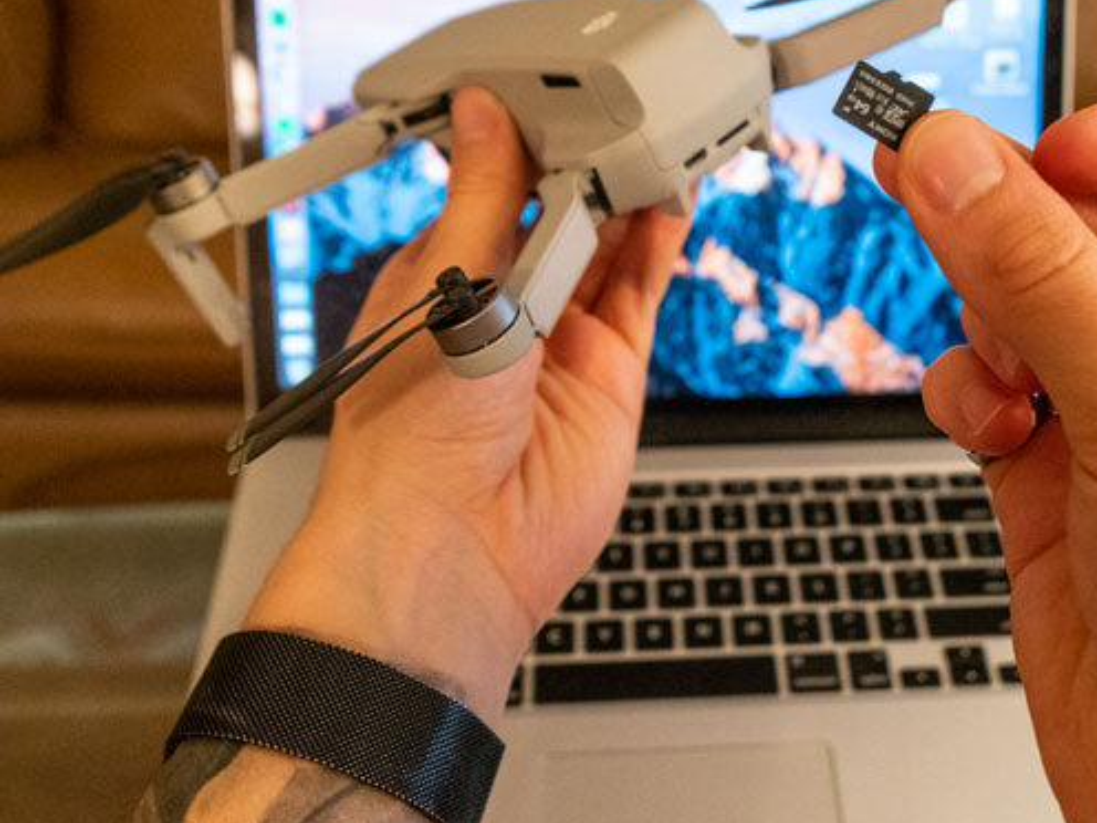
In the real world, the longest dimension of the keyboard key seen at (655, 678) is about 87 millimeters.
